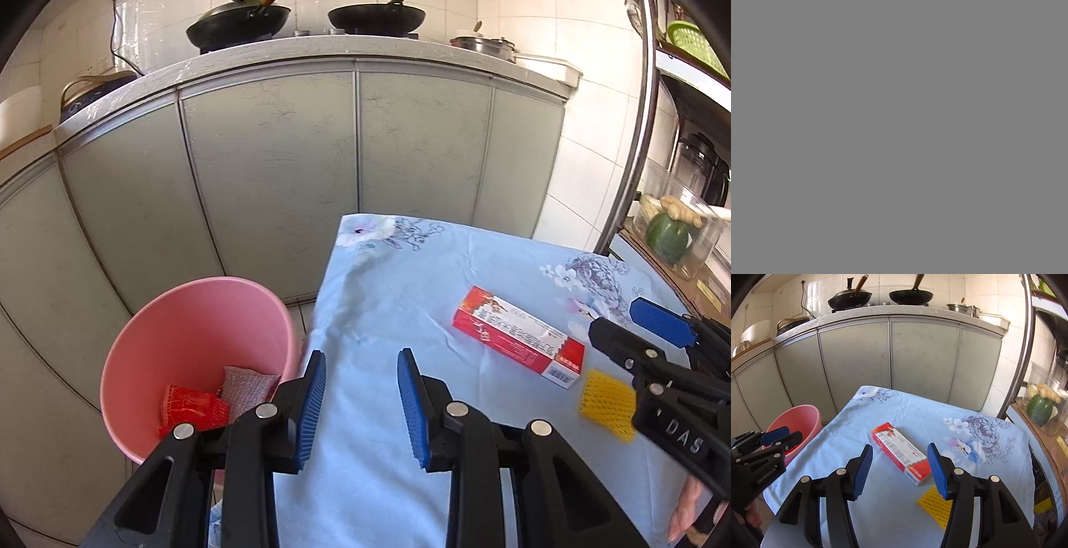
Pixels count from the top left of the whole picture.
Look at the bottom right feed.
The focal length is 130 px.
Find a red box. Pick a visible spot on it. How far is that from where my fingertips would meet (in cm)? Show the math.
Where the fingertips would meet: at (901, 449), depth ≈ 12.9 cm
Red box: at (902, 453), depth ≈ 21.2 cm
Ahead = object depth − fingertip depth = 21.2 − 12.9 = 8.3 cm
Right of the fingertips ≈ 0.3 cm
Down from the fingertips ≈ 3.1 cm
Total distance = √(ahead² + right² + down²) = √(8.3² + 0.3² + 3.1²) = 8.9 cm
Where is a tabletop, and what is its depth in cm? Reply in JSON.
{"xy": [962, 442], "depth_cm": 25.4}
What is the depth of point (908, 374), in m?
0.733
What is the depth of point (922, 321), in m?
0.539
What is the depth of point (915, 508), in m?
0.158
